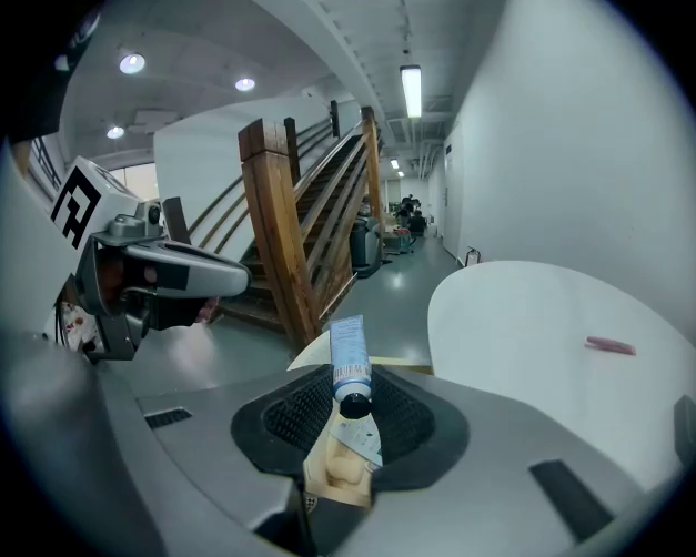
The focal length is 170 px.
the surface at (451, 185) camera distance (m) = 2.48
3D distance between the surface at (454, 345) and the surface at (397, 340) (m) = 1.16
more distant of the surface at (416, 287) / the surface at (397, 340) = surface at (416, 287)
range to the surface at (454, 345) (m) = 0.14
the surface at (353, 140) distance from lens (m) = 1.84
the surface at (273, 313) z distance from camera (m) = 1.37
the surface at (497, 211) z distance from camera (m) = 1.04
